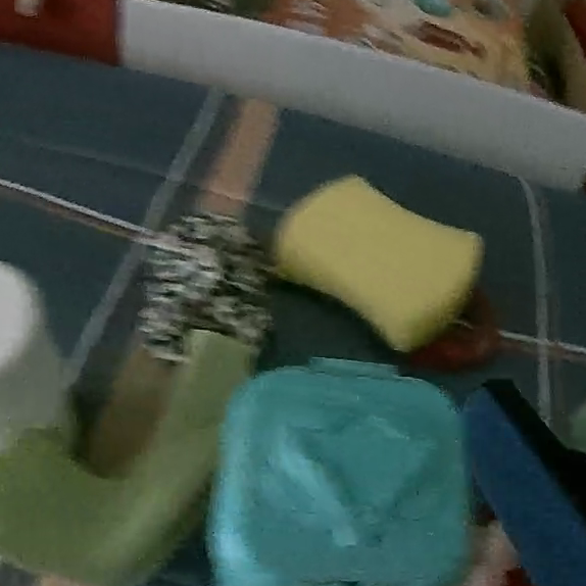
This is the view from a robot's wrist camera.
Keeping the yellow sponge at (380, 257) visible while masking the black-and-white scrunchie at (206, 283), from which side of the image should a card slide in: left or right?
left
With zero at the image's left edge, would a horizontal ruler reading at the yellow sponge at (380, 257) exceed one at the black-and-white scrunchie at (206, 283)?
yes
